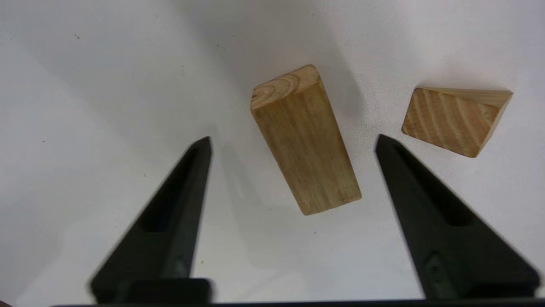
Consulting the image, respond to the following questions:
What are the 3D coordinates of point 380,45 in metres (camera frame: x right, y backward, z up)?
(0.045, -0.119, 0.049)

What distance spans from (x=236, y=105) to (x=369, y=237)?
0.400ft

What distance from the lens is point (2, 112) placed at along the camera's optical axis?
135mm

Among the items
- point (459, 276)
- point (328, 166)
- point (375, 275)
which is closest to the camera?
point (459, 276)

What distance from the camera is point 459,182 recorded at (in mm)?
158

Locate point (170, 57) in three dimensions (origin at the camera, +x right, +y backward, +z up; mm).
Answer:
(-47, -121, 44)

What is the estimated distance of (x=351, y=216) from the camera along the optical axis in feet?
0.563

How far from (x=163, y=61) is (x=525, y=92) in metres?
0.170

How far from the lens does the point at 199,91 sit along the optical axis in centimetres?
13.0

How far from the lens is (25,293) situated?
0.213 metres

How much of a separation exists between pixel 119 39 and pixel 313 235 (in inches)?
5.94

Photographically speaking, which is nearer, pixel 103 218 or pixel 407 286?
pixel 103 218

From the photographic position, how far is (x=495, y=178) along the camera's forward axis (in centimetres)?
15.6

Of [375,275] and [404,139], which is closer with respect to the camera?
[404,139]

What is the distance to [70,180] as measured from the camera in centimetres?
15.7

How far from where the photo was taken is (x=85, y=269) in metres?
0.198

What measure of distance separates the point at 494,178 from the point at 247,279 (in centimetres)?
17.4
